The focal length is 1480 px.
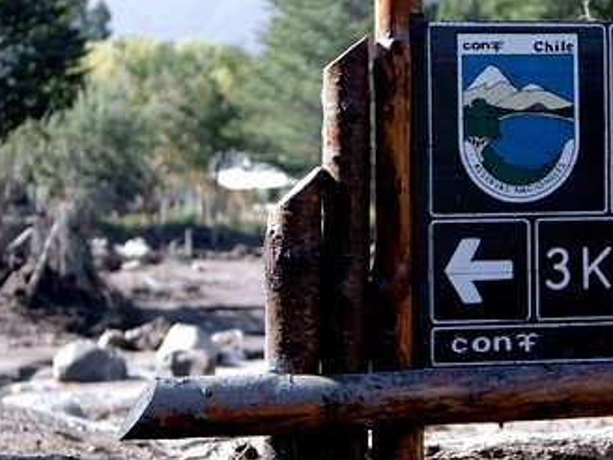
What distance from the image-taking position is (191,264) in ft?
158

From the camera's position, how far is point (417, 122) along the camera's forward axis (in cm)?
578

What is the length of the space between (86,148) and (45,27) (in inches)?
586

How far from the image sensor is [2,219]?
32992mm

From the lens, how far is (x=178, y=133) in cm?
6933

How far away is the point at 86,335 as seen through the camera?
2829cm

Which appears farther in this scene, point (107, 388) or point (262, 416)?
point (107, 388)

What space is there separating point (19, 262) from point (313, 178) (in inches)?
1048

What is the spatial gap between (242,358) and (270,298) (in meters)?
18.6

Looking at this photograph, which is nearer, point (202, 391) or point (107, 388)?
point (202, 391)

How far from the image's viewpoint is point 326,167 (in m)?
5.86

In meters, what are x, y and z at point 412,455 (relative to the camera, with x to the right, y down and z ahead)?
(0.42, 0.89, 5.84)

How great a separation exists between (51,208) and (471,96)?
26.0m

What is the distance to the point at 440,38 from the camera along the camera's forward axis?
579cm

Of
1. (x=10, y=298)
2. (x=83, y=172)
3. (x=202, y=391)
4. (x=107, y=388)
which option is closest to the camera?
(x=202, y=391)

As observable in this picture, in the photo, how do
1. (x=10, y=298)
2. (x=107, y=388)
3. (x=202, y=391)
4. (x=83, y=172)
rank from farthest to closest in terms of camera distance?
(x=83, y=172) > (x=10, y=298) > (x=107, y=388) > (x=202, y=391)

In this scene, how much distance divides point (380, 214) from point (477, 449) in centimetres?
177

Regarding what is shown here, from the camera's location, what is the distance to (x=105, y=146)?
45.4 meters

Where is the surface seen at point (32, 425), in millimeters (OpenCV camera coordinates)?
(-2155, 1542, 11817)

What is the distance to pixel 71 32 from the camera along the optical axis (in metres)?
57.4

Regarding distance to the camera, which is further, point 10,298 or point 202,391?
point 10,298

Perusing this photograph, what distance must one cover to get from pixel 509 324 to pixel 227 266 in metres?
42.7

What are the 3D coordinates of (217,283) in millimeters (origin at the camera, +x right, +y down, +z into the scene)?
(-2437, 1470, 40995)
